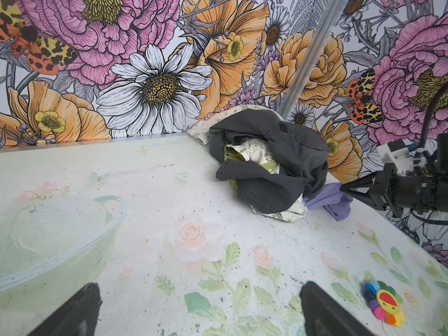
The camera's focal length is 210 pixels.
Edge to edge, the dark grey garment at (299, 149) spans 329 mm.
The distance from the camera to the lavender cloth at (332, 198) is 511 mm.
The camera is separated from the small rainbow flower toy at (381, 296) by 393 mm.
